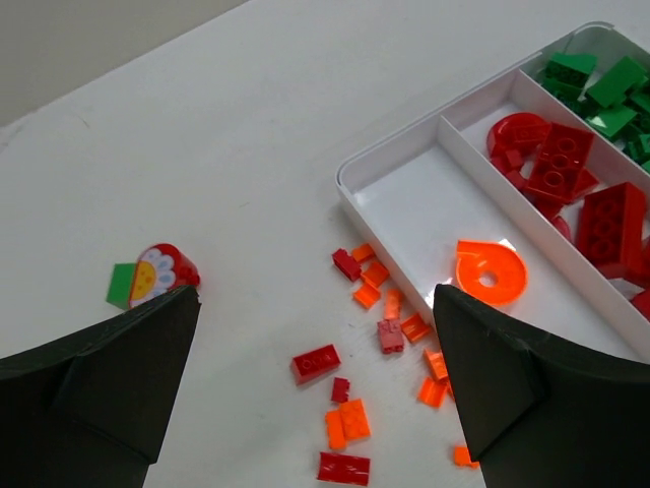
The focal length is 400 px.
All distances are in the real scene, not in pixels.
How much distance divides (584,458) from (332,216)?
0.938ft

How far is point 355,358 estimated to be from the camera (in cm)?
28.8

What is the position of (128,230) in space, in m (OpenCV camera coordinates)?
(-0.184, -0.018, 0.366)

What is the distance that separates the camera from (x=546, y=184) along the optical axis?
0.282 metres

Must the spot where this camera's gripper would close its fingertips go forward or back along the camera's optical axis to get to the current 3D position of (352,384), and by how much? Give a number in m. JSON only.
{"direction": "forward", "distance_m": 0.130}

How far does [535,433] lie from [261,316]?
0.252 m

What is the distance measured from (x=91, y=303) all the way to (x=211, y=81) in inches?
10.29

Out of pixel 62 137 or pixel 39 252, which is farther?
pixel 62 137

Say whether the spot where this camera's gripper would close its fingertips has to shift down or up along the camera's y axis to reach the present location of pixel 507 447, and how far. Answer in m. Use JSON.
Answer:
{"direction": "down", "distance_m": 0.029}

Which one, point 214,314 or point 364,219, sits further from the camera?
point 214,314

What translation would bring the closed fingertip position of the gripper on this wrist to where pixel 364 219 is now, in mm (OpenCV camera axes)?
(32, -38, 137)

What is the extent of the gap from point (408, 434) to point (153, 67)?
18.37 inches

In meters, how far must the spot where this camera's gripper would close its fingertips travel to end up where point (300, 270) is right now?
0.175

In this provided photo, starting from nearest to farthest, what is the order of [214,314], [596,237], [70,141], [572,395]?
1. [572,395]
2. [596,237]
3. [214,314]
4. [70,141]

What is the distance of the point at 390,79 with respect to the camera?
15.75 inches

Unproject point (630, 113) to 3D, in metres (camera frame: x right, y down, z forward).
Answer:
(0.227, -0.102, 0.296)

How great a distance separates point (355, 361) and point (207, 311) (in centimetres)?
12.5

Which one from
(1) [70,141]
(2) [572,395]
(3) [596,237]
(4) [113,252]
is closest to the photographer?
(2) [572,395]

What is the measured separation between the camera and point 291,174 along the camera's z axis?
1.202 ft

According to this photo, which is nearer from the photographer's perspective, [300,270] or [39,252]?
[300,270]

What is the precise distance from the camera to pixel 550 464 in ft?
0.243

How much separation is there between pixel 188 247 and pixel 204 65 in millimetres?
231

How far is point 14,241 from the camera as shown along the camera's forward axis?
0.379 m

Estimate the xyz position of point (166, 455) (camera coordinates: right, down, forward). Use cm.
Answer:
(-11.4, 14.5, 27.7)

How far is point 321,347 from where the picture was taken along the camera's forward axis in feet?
0.964

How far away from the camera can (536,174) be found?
0.293m

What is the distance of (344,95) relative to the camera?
15.71 inches
